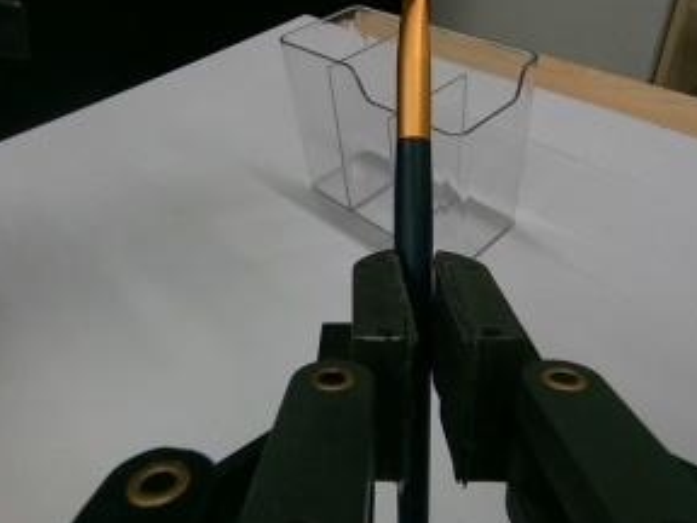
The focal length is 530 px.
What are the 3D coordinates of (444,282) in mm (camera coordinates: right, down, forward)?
(16, 3, 85)

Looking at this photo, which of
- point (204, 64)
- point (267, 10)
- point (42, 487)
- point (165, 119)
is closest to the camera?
point (42, 487)

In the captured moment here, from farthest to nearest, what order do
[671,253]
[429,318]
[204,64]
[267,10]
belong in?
[267,10], [204,64], [671,253], [429,318]

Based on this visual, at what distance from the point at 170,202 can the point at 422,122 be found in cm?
30.6

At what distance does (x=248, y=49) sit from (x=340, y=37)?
0.886ft

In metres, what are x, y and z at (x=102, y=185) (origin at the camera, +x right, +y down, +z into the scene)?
(-0.178, -0.055, 0.388)

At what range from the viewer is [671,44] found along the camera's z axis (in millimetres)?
1231

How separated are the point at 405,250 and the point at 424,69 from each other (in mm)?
32

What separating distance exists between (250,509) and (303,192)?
31.4 centimetres

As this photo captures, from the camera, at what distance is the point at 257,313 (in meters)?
0.280

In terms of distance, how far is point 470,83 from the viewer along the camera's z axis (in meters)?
0.276

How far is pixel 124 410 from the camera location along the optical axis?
0.806ft

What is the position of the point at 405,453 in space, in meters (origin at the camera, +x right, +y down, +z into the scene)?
(0.008, 0.028, 0.075)

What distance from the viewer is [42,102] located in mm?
887

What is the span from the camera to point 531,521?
2.58 inches

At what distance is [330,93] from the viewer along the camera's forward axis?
0.906 ft

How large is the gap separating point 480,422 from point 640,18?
1.477 m

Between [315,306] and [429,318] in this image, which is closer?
[429,318]

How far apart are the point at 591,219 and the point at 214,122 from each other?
11.86 inches

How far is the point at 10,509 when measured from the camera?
21.7cm

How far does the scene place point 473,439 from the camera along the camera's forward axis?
0.244 ft

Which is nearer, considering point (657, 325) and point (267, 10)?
point (657, 325)

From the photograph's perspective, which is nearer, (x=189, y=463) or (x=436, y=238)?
(x=189, y=463)
